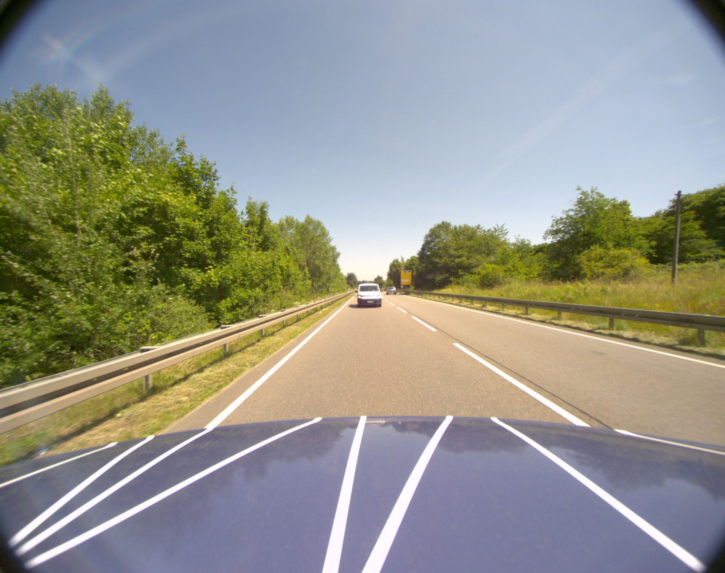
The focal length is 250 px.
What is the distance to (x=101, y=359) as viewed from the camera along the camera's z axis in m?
5.63

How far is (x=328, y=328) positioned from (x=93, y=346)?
659 centimetres

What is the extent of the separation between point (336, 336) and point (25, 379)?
659 centimetres

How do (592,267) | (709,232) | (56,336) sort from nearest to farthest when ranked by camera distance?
(56,336) < (592,267) < (709,232)

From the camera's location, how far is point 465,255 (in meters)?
37.1

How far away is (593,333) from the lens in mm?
7620

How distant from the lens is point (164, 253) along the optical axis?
943 centimetres

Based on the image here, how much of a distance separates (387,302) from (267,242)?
12246mm

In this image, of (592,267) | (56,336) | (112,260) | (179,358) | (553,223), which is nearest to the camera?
(179,358)

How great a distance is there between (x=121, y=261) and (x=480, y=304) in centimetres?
1942

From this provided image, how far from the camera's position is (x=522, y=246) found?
105ft

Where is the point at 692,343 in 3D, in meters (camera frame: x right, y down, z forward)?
(7.35, 1.20, 5.68)

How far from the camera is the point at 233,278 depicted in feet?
34.9

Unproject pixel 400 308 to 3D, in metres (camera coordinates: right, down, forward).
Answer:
(2.49, 1.32, 17.40)

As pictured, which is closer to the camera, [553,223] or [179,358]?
[179,358]

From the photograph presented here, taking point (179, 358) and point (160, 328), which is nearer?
point (179, 358)

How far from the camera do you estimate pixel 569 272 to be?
21648 mm

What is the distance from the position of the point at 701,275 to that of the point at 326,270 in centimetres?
3734

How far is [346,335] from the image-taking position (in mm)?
8826

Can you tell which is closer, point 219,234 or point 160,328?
point 160,328

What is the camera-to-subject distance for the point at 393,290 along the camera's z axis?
148 feet

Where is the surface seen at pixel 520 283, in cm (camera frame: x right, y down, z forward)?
(1234, -47, 2009)

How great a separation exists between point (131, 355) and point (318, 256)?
115 ft
